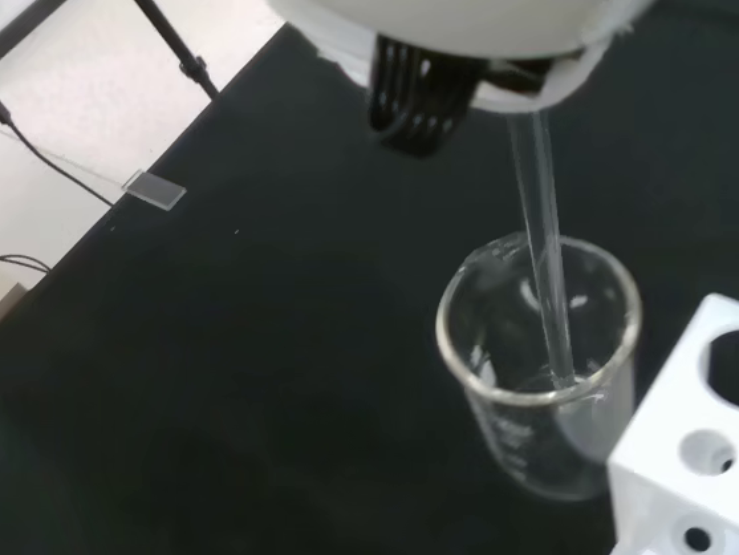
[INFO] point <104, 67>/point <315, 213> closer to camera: point <315, 213>
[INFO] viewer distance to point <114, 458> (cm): 40.8
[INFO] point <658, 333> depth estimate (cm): 36.4
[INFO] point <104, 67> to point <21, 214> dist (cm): 45.0
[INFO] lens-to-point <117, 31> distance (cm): 205.1
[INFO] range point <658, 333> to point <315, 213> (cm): 20.3
